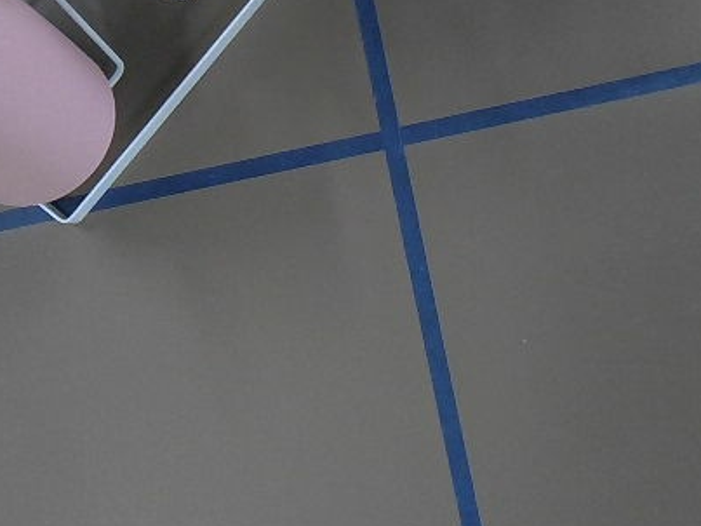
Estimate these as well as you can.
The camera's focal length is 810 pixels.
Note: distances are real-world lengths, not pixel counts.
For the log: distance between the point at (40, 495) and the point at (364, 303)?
Best guess: 198 millimetres.
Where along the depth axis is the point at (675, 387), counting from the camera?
412 millimetres or so.
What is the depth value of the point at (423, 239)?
416 millimetres, roughly.
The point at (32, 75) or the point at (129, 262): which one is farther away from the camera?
The point at (129, 262) sits farther back.
